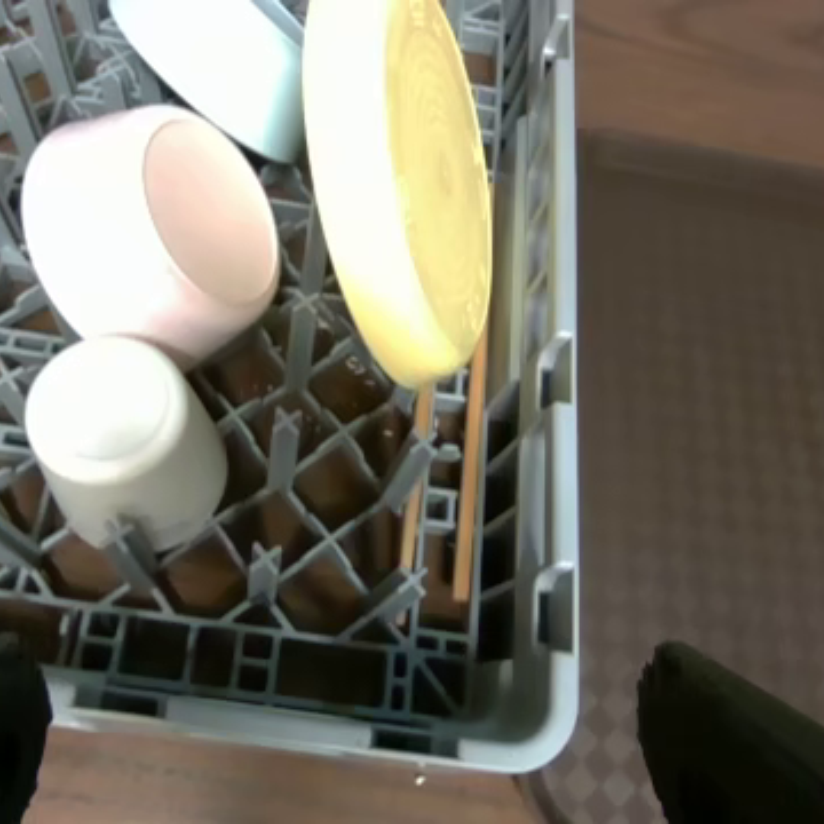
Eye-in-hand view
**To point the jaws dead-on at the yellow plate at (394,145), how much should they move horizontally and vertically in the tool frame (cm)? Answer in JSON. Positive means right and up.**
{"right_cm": 1.9, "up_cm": 4.2}

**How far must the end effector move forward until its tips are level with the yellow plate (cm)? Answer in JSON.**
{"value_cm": 20.5}

